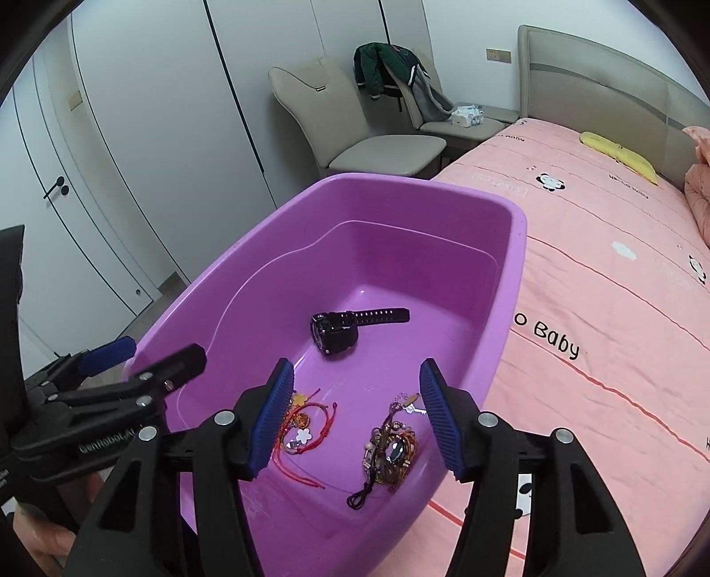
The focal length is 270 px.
Q1. Depth reading at the spot at pixel (x=284, y=483)? Report lengths in inches. Roughly is fine. Digits only.
A1. 10

Q2. Checking: how far is the spot at pixel (x=556, y=137) from the spot at pixel (x=284, y=483)? Report lengths in inches. Roughly is fine. Digits only.
A2. 61

Q3. How far does the camera sit from the spot at pixel (x=441, y=103)? Report lengths in inches. Roughly is fine. Digits only.
A3. 40

Q4. Compute the depth of the spot at pixel (x=270, y=105) in camera coordinates. Report lengths in inches. Roughly is fine. Digits only.
A4. 34

Q5. Find the distance between the spot at pixel (x=364, y=104) and the camera. Report lengths in inches. Roughly is fine. Digits only.
A5. 46

Q6. Guess how far the spot at pixel (x=556, y=137) is from the lens. Report lengths in inches. Roughly is fine. Digits only.
A6. 33

Q7. How much is the distance from the spot at pixel (x=455, y=117) to the spot at pixel (x=441, y=103)? Report lengths in inches. Roughly is fine. Digits only.
A7. 4

